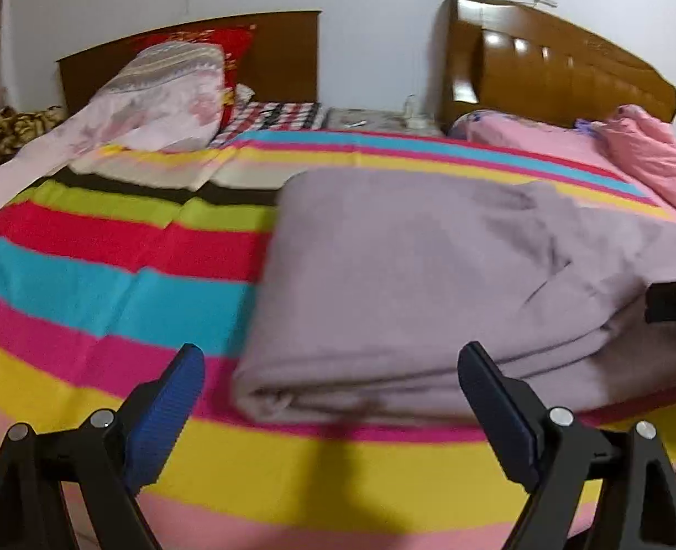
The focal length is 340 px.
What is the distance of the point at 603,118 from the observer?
128.8cm

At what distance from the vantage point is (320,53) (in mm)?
1337

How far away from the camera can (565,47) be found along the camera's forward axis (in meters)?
1.146

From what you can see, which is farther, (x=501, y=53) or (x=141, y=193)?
(x=501, y=53)

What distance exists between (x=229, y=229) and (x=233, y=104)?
1.132 m

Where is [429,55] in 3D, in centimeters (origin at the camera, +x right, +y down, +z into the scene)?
(44.3, -103.8, 134.1)

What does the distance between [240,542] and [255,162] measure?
1.322 feet

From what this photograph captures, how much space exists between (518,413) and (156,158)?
1.703ft

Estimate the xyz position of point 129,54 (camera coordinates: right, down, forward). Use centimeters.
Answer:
(-103.1, -107.4, 118.9)

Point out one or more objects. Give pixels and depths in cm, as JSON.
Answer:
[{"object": "striped bedspread", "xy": [87, 279], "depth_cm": 22.2}, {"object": "lilac pants", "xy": [445, 279], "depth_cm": 19.3}]

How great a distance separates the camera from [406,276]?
0.192 meters

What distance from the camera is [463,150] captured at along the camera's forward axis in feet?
1.655

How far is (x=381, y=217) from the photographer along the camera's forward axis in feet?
0.755

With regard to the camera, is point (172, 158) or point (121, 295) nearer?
point (121, 295)

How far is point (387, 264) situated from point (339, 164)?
255 millimetres

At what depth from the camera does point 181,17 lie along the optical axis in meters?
1.154

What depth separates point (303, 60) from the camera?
1335 mm

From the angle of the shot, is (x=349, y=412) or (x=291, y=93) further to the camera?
(x=291, y=93)
